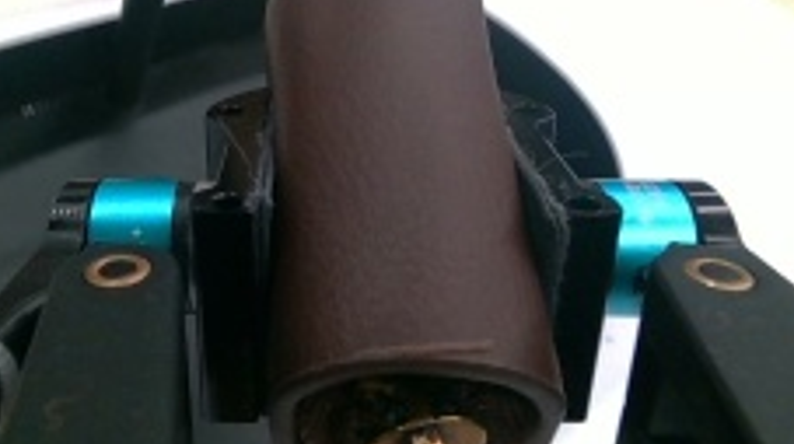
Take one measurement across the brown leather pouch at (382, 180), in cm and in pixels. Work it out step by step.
True size ≈ 2.8 cm
Edge pixels: (279, 181), (517, 179)
Size in pixels = √((517 − 279)² + (181 − 179)²) = 238 px
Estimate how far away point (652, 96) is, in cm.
37.2
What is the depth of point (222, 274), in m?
0.083
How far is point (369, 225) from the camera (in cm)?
8.3
